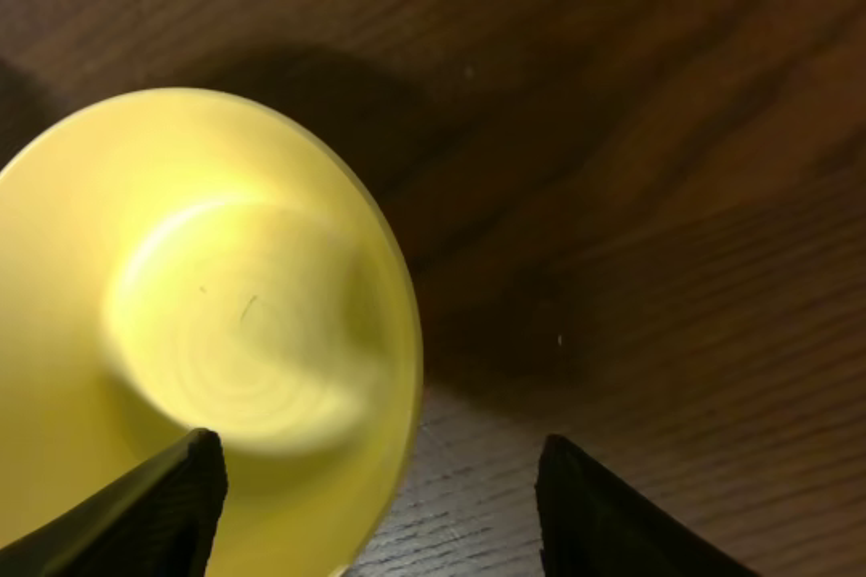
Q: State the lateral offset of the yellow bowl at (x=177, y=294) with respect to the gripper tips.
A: Best guess: 62 millimetres left.
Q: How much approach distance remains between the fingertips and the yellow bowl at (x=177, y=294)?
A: 76 millimetres more.
